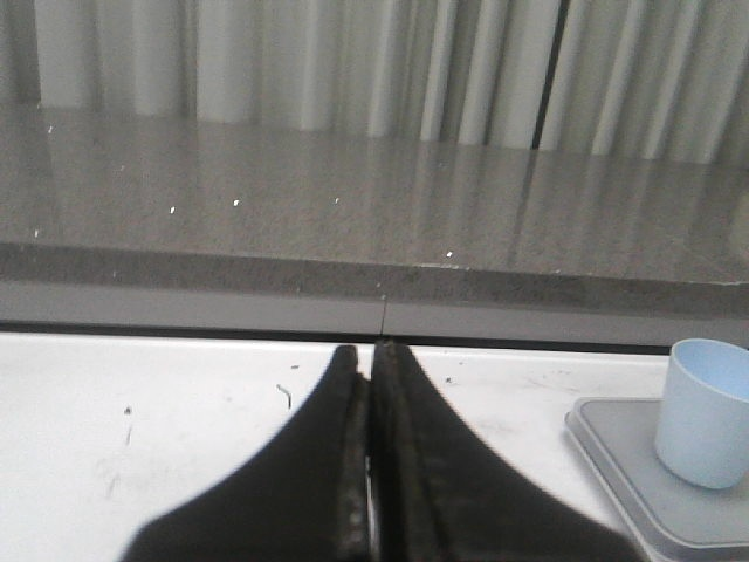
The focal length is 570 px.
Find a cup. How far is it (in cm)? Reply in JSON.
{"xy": [703, 420], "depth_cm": 37.8}
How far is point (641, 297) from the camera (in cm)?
60.3
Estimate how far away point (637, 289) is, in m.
0.597
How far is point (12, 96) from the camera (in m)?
1.063
